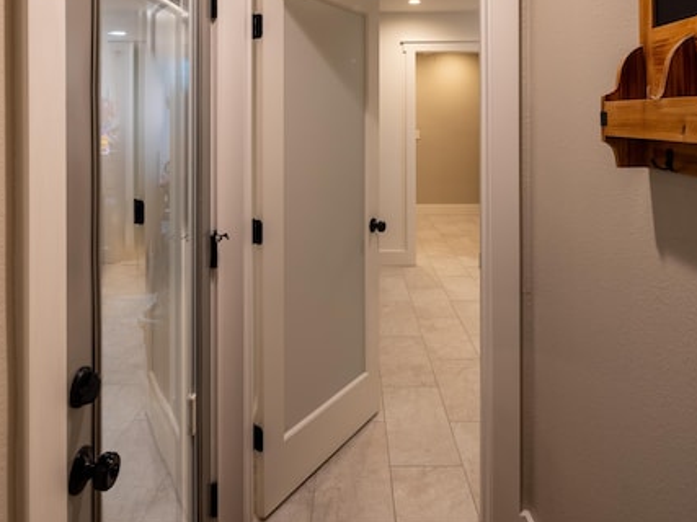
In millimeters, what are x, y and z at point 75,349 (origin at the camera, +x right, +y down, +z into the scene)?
(-462, 150, 1182)

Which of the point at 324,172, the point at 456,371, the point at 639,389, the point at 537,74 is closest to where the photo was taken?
the point at 639,389

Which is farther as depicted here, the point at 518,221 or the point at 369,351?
the point at 369,351

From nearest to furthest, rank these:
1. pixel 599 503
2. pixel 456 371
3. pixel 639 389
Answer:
1. pixel 639 389
2. pixel 599 503
3. pixel 456 371

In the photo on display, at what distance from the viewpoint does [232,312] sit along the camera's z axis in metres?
2.38

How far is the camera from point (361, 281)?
10.8ft

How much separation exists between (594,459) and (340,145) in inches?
69.2

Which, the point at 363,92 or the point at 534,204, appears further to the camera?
the point at 363,92

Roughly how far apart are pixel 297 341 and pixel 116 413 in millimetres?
1358

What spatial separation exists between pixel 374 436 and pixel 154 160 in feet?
7.05

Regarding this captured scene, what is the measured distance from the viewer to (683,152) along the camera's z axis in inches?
45.4

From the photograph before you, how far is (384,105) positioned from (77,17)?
258 inches

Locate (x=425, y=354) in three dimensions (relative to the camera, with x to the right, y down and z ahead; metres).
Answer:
(0.53, 0.65, 4.81)

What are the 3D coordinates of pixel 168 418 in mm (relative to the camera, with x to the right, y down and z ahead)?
(-481, 422, 1873)

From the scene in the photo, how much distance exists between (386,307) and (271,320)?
3.55 metres

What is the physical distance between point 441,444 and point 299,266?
124cm

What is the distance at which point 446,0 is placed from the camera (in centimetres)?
694

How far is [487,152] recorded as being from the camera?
2348mm

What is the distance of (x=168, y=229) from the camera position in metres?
1.84

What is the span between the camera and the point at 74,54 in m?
1.15

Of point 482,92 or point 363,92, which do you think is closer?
point 482,92

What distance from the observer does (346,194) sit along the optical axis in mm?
3128

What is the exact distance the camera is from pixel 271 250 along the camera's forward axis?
256 centimetres
